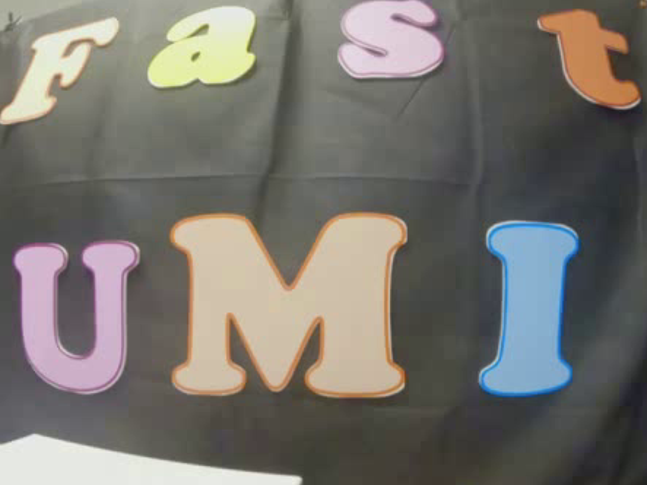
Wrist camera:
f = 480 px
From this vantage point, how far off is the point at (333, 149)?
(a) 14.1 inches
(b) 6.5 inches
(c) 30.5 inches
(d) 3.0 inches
c
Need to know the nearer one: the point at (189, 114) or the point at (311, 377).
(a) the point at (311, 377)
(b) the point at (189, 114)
a
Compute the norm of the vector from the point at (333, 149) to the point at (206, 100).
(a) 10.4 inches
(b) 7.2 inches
a
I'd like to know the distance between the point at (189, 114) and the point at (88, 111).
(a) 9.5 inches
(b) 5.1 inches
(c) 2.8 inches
a
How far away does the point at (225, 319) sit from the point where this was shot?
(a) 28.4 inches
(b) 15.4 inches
a
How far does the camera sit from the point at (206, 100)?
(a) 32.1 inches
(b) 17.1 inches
a
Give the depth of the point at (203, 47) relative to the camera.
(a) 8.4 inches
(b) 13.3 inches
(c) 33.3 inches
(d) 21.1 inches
c
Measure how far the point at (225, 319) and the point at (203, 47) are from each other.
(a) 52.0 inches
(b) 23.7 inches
b
